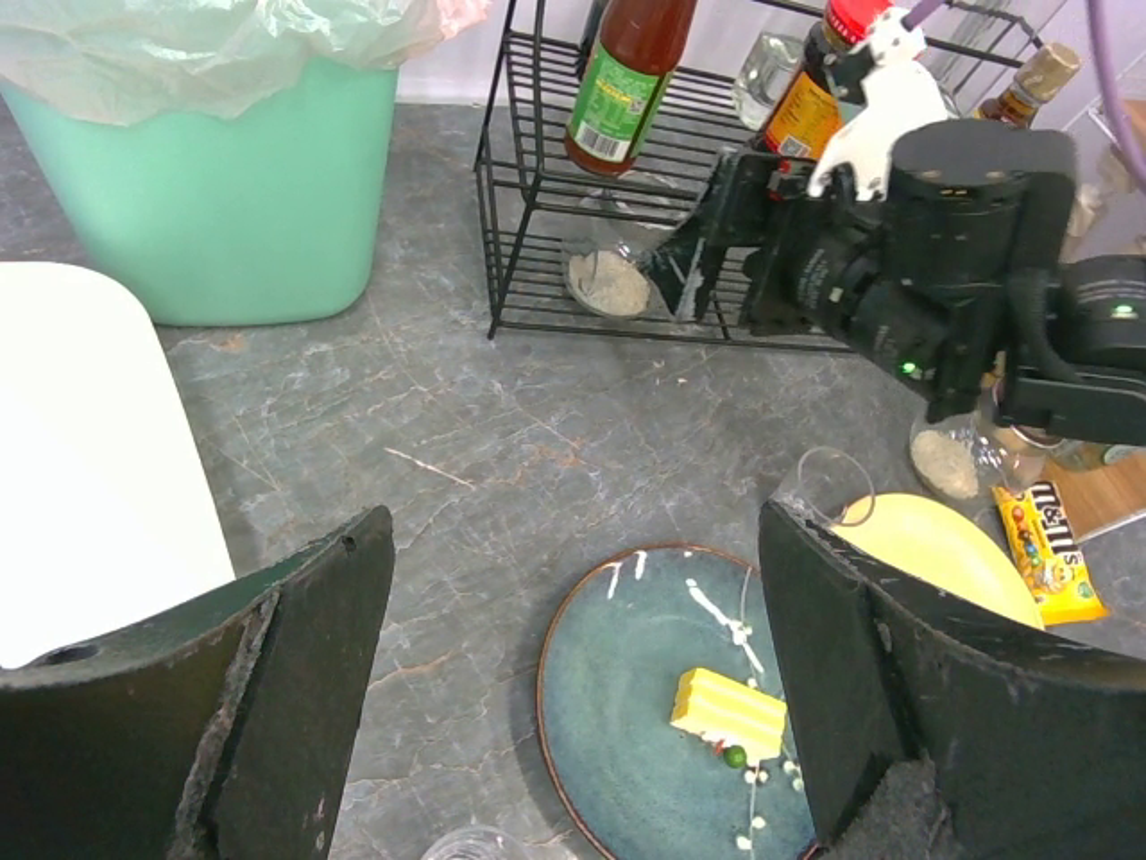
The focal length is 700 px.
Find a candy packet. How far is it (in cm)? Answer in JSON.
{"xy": [1044, 547], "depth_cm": 60.5}
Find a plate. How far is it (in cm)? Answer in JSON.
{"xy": [647, 789], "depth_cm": 42.4}
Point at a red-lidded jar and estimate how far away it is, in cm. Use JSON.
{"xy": [806, 120], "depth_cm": 45.9}
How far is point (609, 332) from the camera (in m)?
0.603
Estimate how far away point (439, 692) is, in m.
0.427
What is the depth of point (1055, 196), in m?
0.261
